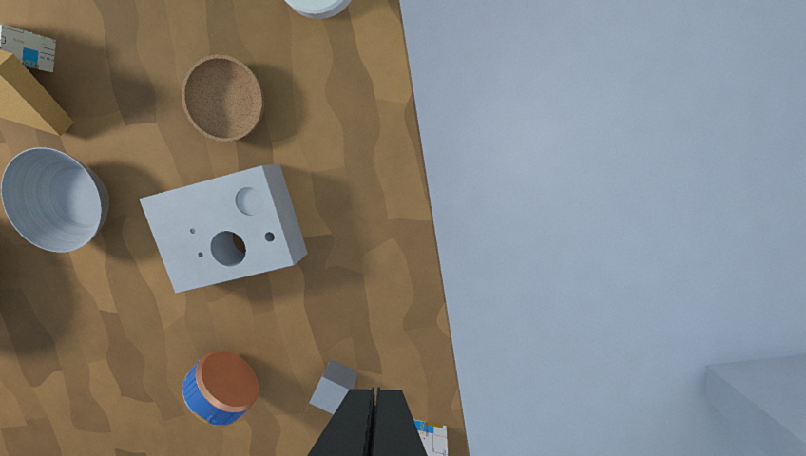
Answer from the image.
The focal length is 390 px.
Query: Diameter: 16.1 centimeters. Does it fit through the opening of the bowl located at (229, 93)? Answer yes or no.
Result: no
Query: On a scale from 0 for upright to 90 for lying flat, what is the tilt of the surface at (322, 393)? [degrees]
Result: 90
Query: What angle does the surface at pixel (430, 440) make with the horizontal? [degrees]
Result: 90
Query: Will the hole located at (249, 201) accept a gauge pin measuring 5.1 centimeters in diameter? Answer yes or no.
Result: no
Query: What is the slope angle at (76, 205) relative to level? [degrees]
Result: 0
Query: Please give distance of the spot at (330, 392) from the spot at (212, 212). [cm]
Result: 25.5
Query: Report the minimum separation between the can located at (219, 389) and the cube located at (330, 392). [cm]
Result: 6.8
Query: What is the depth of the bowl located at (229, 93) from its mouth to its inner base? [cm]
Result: 2.4
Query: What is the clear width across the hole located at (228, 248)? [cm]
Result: 4.1
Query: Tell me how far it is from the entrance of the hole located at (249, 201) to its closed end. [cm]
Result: 0.4
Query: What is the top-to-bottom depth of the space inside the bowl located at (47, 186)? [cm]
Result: 4.1
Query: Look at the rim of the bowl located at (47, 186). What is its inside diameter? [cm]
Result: 11.9
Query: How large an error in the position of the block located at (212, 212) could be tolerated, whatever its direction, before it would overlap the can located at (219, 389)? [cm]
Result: 8.7
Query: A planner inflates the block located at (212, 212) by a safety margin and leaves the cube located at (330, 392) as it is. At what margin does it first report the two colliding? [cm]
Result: 14.4
